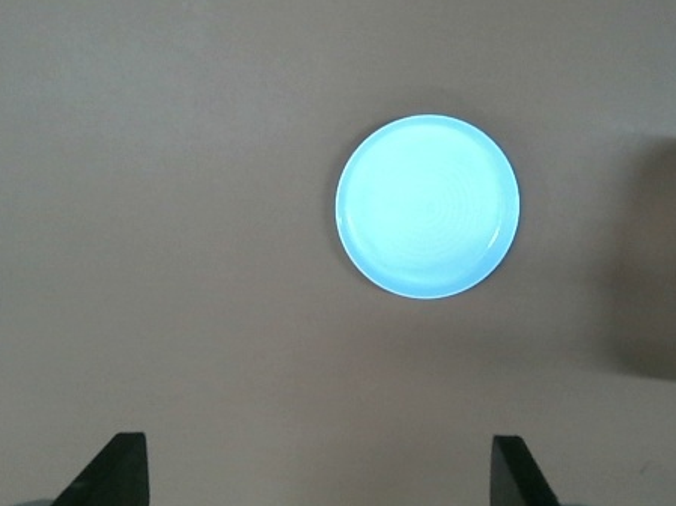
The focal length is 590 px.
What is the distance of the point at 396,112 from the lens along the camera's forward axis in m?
0.589

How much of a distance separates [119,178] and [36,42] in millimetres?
155

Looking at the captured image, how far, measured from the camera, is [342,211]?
0.590 m

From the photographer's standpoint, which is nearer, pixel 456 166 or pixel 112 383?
pixel 456 166

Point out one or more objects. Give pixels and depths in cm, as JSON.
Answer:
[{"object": "blue plate", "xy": [426, 205], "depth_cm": 59.5}]

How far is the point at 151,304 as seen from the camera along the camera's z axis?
621 mm

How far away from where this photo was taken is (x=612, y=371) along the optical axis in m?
0.623

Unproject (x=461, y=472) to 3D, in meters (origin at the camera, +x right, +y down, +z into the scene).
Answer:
(0.137, 0.242, 0.642)

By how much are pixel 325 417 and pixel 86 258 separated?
0.999 feet

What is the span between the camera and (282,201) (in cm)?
60.4

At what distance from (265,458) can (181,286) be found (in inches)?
8.25

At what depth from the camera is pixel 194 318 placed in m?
0.622

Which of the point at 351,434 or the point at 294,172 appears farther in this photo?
the point at 351,434

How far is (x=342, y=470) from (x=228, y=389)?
0.508ft

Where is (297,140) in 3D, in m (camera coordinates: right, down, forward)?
(-0.041, -0.114, 0.595)

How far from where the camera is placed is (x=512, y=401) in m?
0.630

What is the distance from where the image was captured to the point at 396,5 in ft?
1.881

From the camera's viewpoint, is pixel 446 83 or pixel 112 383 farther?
pixel 112 383
